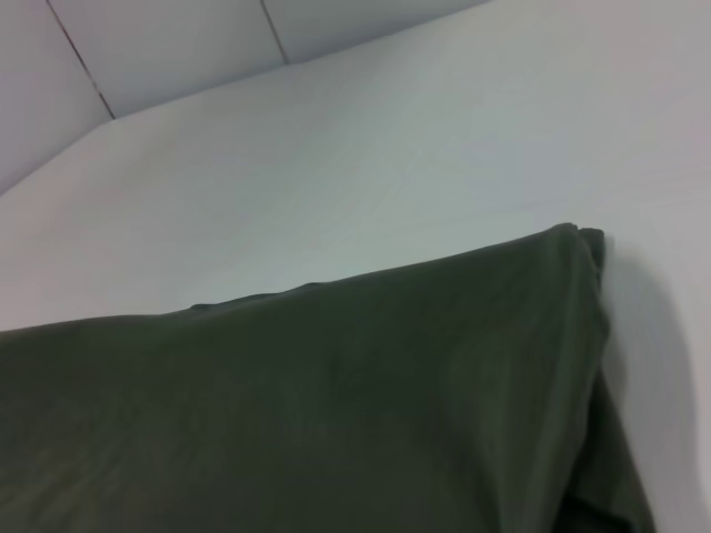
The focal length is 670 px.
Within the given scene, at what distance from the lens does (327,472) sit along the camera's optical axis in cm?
28.6

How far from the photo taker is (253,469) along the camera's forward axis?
11.98 inches

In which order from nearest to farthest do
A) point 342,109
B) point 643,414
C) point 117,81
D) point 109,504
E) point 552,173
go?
point 643,414
point 109,504
point 552,173
point 342,109
point 117,81

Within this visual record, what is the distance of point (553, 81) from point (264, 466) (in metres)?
0.439

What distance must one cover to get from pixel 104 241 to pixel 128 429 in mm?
345

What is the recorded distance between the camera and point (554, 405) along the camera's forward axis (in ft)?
0.875

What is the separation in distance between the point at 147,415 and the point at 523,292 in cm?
21.3

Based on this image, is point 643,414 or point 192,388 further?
point 192,388

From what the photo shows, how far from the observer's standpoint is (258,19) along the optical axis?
1.024 meters

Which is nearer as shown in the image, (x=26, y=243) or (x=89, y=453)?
(x=89, y=453)

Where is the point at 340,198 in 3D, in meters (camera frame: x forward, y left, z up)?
(0.545, 0.017, 0.058)

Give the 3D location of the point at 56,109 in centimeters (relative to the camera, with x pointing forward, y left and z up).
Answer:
(114.5, 51.5, 27.0)

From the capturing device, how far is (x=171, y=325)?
44.7 cm

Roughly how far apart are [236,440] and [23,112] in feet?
3.156

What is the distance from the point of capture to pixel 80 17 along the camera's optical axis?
1128 mm

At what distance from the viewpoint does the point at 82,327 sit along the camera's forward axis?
0.503 meters

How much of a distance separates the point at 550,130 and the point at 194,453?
345 millimetres

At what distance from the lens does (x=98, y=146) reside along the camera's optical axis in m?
1.082

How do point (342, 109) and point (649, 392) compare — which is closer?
point (649, 392)

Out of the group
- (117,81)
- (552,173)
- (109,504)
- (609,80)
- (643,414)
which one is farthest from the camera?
(117,81)

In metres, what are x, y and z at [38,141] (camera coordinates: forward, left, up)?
(1.111, 0.528, 0.209)

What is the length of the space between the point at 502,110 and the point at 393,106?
0.509ft

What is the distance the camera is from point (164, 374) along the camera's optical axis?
399mm
